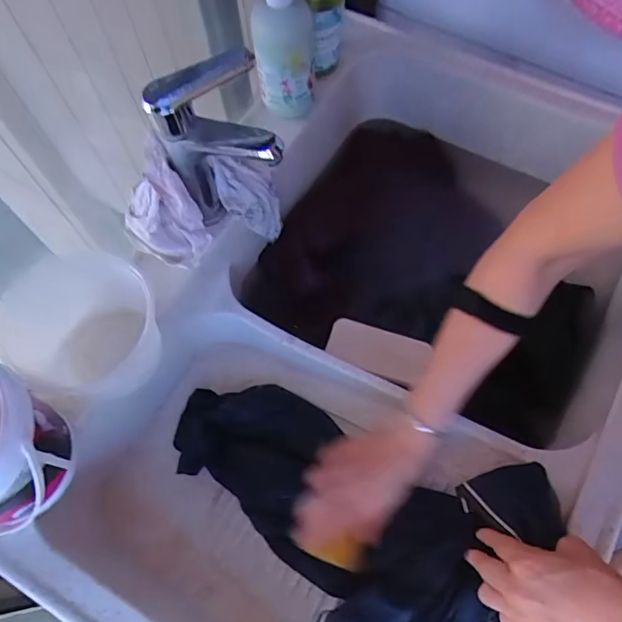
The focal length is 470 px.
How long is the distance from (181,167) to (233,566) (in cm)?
44.7

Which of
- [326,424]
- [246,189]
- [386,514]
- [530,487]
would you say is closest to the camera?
[530,487]

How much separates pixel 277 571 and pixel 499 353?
333 millimetres

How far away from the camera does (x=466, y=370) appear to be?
0.459 m

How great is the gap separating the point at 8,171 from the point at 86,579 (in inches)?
19.43

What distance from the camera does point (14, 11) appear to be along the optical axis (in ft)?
1.867

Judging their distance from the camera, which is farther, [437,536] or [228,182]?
[228,182]

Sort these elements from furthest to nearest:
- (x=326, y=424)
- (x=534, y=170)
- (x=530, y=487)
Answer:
(x=534, y=170) → (x=326, y=424) → (x=530, y=487)

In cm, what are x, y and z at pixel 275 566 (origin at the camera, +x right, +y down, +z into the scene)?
(-3.9, 28.8, 49.3)

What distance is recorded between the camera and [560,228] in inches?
15.06

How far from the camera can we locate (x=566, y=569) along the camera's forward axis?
33.9 cm

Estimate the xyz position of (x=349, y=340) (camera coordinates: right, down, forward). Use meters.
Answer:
(0.054, 0.046, 0.645)

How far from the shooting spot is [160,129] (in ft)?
1.579

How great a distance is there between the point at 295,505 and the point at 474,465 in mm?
202

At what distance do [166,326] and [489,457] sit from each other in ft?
1.370

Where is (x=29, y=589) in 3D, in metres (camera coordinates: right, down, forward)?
(-0.264, 0.264, 0.416)

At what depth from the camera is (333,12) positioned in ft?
2.092

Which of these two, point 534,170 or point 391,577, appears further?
point 534,170

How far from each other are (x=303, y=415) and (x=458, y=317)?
215 millimetres

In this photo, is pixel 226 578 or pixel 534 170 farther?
pixel 534 170

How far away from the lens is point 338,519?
0.466 meters

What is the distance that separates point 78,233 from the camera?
69.7 cm

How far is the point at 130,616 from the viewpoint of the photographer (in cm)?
40.2
